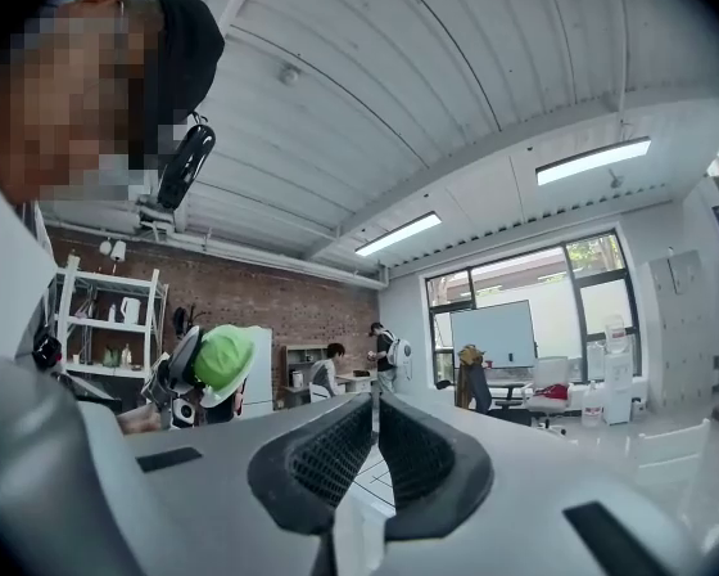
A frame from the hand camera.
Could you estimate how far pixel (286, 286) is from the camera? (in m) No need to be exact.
The camera is 2.98 m from pixel (286, 286).
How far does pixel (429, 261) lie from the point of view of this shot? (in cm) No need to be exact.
Looks like 342 cm.
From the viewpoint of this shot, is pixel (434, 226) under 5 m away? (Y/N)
Y
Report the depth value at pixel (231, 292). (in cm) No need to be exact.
Around 241 cm.
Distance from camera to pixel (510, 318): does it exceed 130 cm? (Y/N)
Y
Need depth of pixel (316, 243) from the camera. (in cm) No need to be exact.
About 295 cm from the camera.
